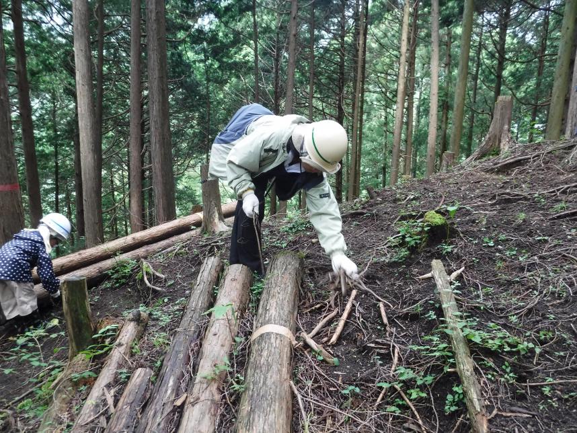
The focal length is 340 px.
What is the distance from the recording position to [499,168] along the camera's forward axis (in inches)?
234

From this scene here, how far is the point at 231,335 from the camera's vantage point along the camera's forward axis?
2.79 meters

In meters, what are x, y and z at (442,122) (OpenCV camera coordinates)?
(6.71, -4.11, 14.69)

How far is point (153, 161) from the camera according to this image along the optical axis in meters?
7.74

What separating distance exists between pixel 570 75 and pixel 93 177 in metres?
10.9

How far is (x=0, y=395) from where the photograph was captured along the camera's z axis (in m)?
3.00

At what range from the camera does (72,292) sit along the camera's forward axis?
116 inches

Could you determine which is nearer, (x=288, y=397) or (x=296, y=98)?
(x=288, y=397)

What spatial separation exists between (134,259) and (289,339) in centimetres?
344

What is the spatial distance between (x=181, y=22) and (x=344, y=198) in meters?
11.7

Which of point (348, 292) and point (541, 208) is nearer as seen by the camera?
point (348, 292)

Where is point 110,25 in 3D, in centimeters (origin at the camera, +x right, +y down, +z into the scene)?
(-602, -645, 1144)

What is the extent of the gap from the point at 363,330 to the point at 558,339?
1.31 metres

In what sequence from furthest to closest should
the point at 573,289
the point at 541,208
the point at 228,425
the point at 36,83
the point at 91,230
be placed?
the point at 36,83
the point at 91,230
the point at 541,208
the point at 573,289
the point at 228,425

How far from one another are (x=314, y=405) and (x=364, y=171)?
24.0m

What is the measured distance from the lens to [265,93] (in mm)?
15203

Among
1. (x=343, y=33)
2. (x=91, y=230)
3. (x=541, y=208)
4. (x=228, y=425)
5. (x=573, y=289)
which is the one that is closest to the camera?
(x=228, y=425)

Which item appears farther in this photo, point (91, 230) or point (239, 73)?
point (239, 73)

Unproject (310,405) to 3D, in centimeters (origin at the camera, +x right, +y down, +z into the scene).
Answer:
(15, 128, 229)

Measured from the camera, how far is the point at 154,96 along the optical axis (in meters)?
7.57

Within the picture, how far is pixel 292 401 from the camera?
2299 millimetres

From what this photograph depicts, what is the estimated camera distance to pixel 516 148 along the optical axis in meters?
6.50

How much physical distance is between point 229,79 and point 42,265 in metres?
12.7
